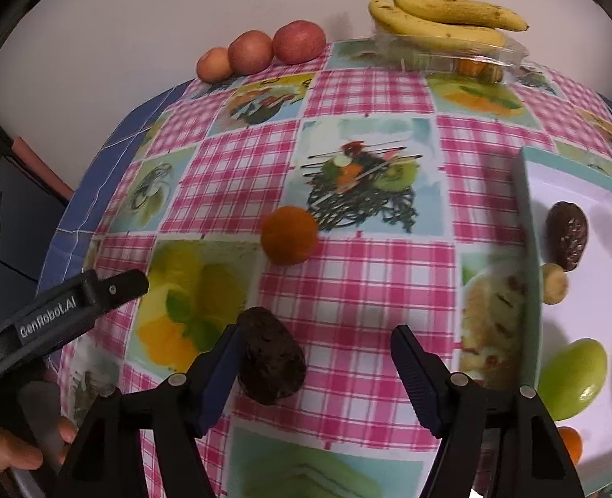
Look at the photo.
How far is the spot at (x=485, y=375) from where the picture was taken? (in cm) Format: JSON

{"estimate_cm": 10.1}

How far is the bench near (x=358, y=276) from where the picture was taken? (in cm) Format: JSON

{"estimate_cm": 14.8}

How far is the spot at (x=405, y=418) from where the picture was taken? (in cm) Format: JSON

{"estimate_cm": 10.5}

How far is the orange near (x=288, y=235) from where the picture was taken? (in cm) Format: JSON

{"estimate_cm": 14.3}

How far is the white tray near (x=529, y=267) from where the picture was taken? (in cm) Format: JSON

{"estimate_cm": 10.4}

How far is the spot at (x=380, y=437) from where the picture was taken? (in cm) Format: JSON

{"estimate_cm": 10.4}

